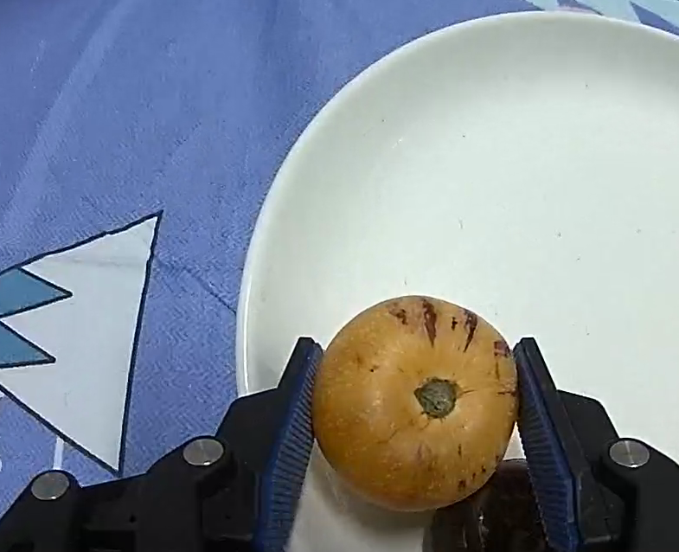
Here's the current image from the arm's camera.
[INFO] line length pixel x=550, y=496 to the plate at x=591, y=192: 13.0 cm
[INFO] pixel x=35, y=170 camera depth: 19.7 cm
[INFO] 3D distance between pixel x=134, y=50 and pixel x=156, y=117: 5.4 cm
